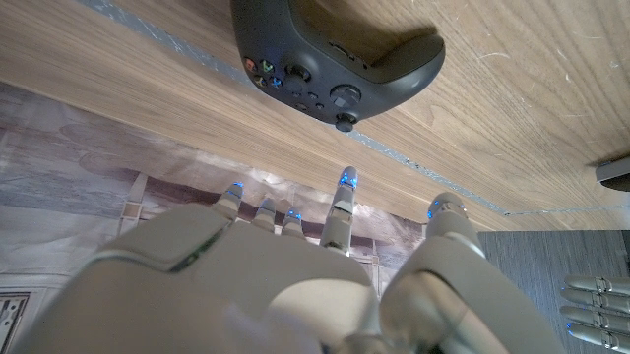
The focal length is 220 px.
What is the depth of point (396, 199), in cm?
55.8
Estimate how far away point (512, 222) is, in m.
0.598
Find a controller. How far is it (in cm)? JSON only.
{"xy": [302, 69], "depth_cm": 15.1}
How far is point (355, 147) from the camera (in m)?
0.345
